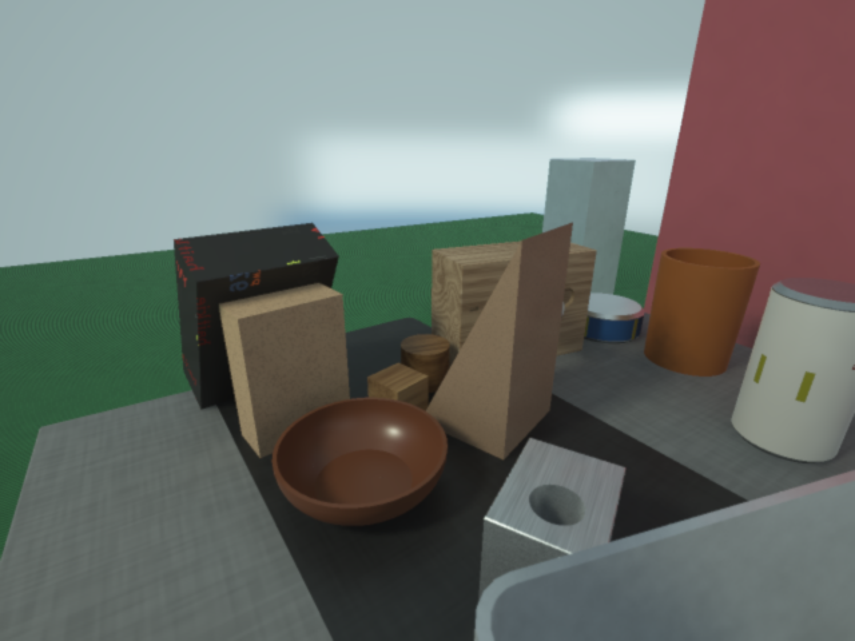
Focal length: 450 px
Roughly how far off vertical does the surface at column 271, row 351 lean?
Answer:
0°
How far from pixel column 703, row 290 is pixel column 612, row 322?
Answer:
10.3 cm
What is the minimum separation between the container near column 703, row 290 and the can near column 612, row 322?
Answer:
1.4 cm
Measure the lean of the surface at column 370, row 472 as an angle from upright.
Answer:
90°
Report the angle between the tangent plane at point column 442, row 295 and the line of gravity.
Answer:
0°
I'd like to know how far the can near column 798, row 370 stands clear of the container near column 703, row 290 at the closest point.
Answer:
6.3 cm
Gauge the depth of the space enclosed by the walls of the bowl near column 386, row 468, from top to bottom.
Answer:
3.0 cm
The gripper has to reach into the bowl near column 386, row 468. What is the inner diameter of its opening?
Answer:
10.5 cm
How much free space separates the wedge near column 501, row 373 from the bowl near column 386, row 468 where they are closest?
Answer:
2.3 cm
